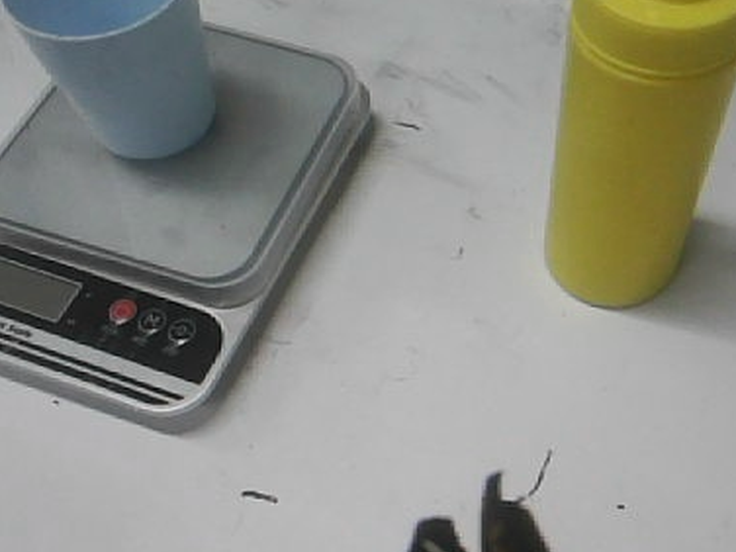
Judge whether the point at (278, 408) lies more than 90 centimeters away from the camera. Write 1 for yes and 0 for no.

0

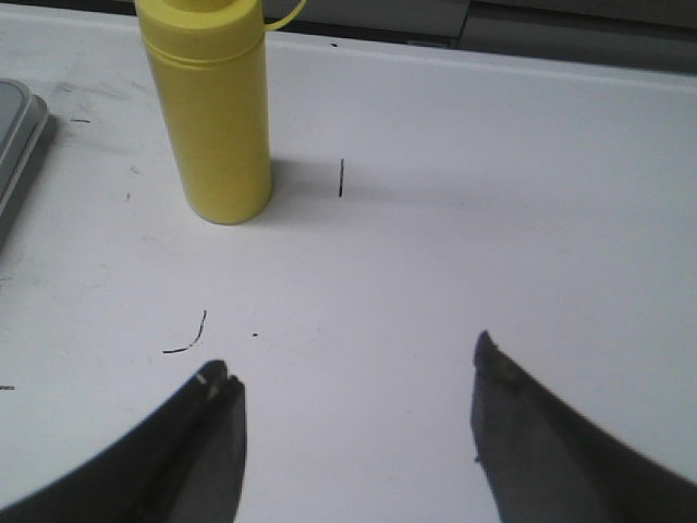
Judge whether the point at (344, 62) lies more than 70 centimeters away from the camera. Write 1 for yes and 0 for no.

0

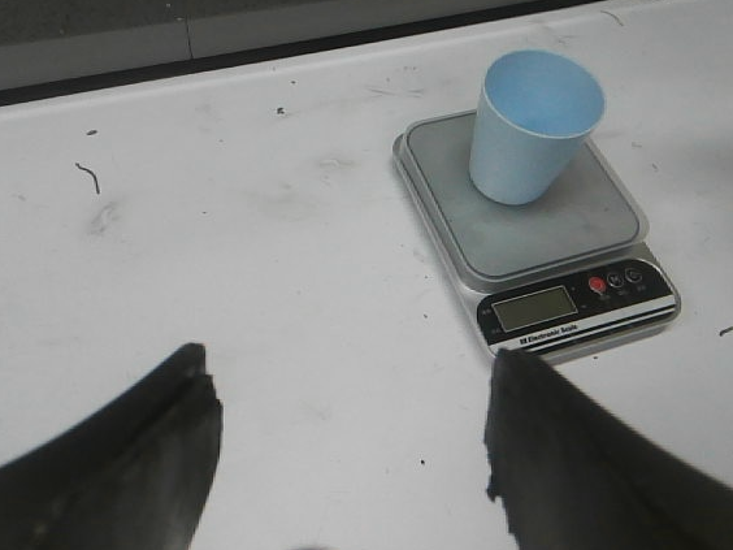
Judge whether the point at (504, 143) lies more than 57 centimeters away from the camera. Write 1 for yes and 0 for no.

0

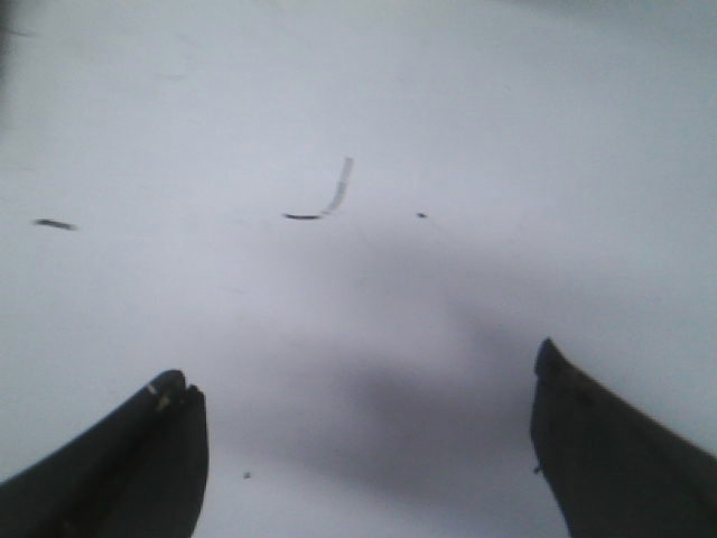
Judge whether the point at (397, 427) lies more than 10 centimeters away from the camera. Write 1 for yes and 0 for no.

1

